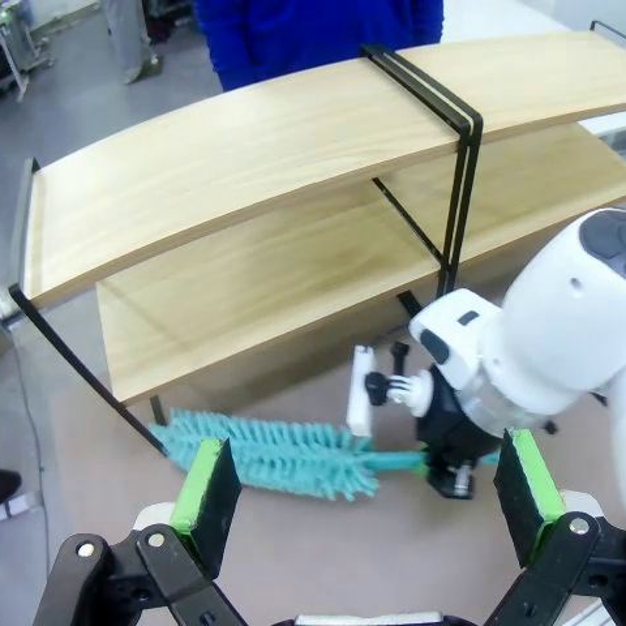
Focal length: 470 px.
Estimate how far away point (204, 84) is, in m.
2.579
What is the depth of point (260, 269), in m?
0.557
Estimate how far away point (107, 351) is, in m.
0.500
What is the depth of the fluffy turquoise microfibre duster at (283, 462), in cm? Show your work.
Physical size: about 7.7 cm
Edge pixels: (279, 489), (290, 423)
Apparent size = sqrt((290 - 279)^2 + (489 - 423)^2) = 67 px
Distance = focal length * physical size / apparent size = 470 * 7.7 / 67 = 54.0 cm
